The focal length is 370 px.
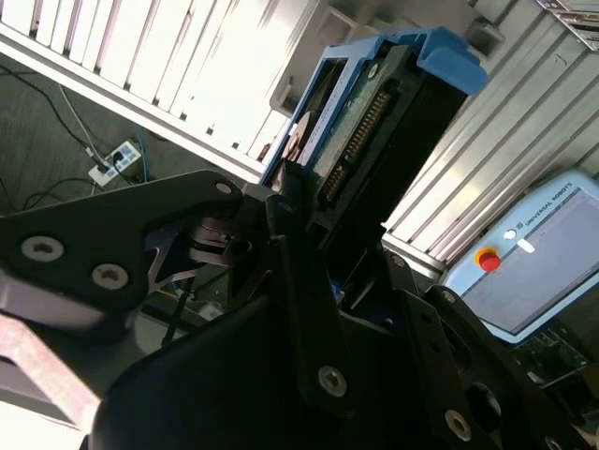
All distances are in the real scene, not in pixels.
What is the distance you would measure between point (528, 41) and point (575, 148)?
0.177 meters

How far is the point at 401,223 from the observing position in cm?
59.8

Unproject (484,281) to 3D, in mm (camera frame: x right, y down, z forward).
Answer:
(310, 97, 614)

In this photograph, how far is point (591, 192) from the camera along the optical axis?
1.711ft

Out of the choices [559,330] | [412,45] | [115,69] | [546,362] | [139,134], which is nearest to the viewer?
[412,45]

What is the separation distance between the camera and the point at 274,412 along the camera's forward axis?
6.3 centimetres

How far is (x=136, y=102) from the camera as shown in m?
0.498

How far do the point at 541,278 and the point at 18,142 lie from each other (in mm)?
1742

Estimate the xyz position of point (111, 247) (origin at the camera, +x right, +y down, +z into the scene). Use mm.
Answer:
(-37, 5, 74)

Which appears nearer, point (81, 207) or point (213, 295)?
point (81, 207)

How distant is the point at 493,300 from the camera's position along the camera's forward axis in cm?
63.8

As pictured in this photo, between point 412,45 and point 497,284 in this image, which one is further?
point 497,284

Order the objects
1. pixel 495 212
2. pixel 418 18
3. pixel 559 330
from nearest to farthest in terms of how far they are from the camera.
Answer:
pixel 418 18, pixel 495 212, pixel 559 330

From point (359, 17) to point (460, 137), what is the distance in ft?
0.708

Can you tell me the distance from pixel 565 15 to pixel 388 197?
0.448 metres

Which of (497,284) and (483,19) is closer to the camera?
(483,19)

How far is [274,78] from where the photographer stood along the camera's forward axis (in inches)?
18.98

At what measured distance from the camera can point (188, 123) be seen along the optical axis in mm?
514

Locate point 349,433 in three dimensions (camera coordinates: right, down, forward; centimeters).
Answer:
(0.9, 3.6, 6.4)

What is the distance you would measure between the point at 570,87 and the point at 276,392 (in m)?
0.588

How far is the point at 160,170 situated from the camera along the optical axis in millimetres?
1467

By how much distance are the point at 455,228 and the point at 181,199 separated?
57.9cm

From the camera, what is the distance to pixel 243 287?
4.18 inches
